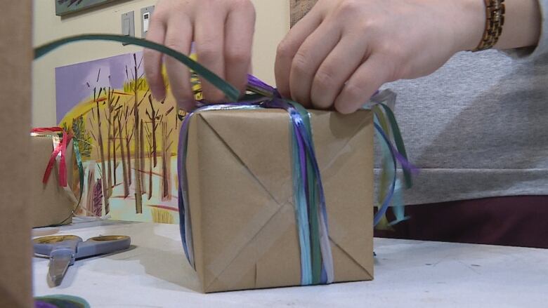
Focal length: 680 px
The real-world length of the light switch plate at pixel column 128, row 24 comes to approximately 0.1m.
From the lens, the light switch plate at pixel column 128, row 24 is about 2.3m away.
